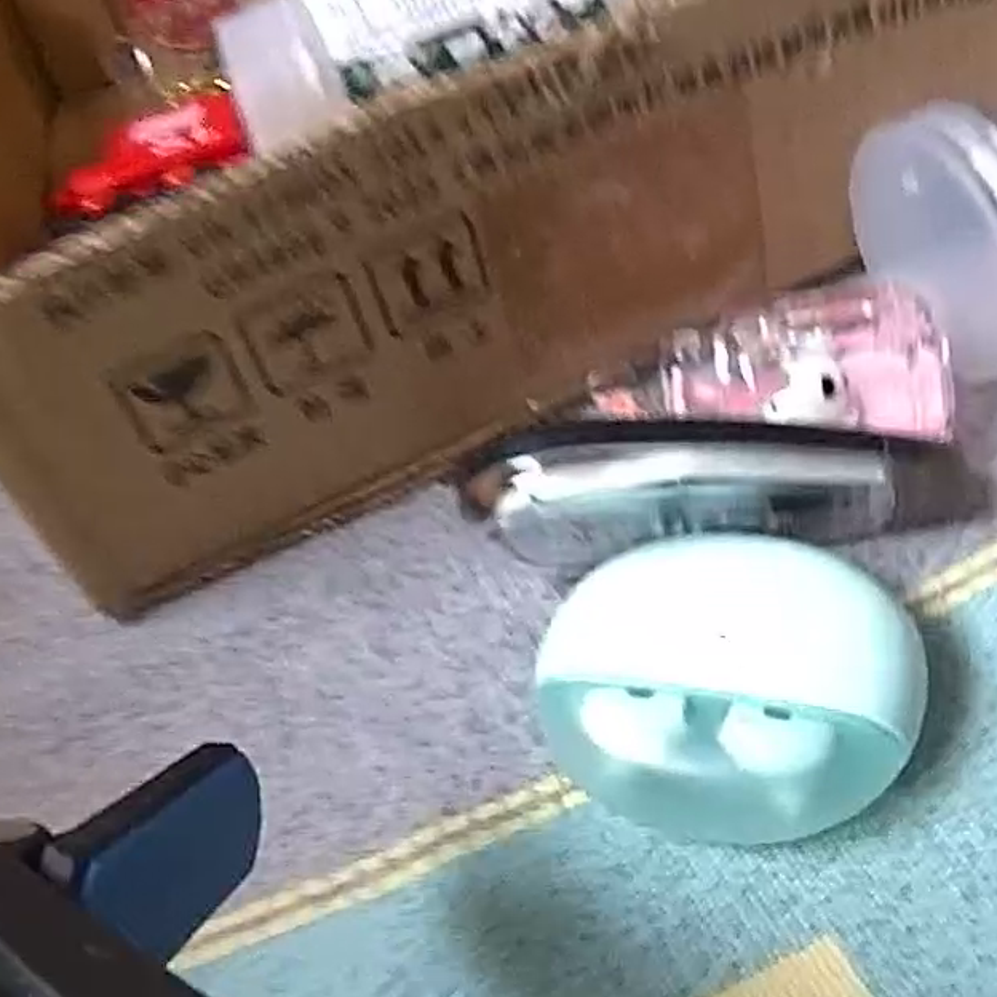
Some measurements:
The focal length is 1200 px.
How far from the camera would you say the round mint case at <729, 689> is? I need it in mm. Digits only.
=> 168
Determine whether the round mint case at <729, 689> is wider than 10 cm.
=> no
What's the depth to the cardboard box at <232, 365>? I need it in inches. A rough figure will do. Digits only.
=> 8
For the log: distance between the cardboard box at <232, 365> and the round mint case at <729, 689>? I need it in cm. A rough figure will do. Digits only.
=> 10
